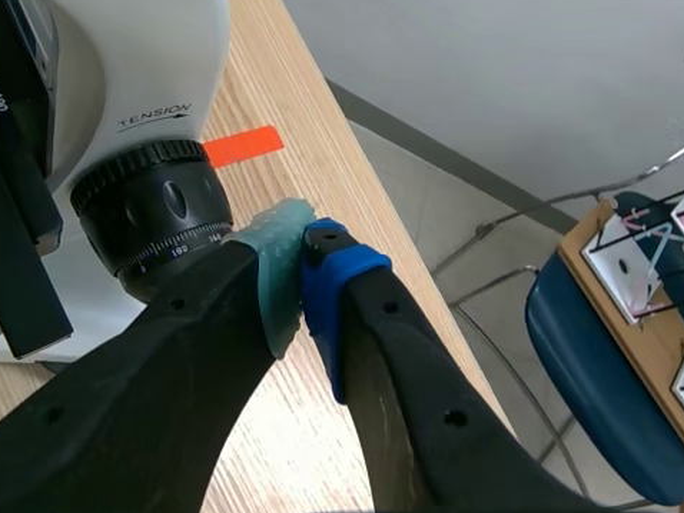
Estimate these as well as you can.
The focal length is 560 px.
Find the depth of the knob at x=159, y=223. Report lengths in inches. The knob at x=159, y=223 sits about 8.1 inches away.
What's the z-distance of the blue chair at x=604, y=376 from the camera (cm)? Depth: 92.2 centimetres.
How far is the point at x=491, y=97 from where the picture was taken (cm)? About 126.2 centimetres.
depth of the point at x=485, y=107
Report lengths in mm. Roughly 1296 millimetres.
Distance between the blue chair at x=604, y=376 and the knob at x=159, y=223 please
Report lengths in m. The distance is about 0.900 metres.
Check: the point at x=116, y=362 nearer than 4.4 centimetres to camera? Nope.
